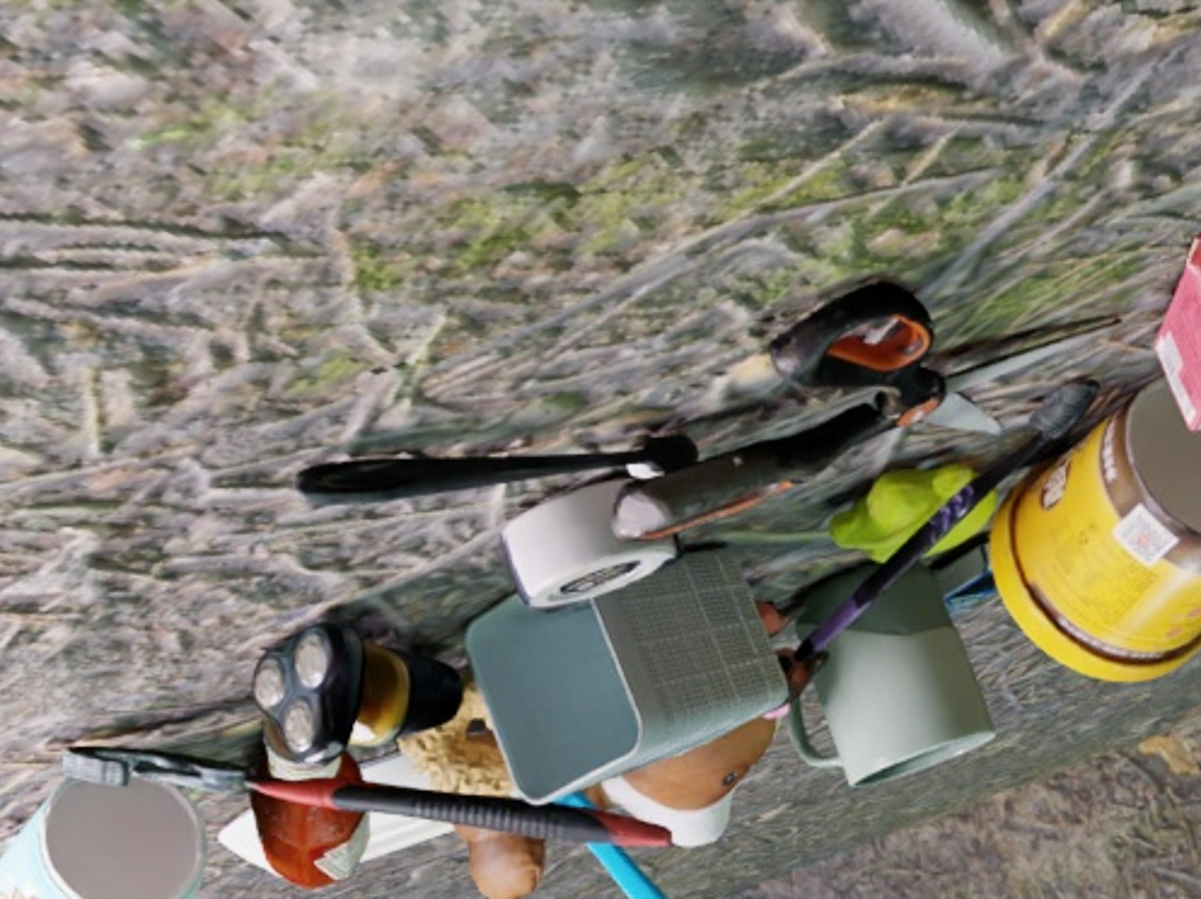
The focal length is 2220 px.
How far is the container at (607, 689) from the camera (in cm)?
100.9
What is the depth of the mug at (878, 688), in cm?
120.7
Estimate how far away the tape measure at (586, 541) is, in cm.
87.3
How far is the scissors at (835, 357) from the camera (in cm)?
82.5
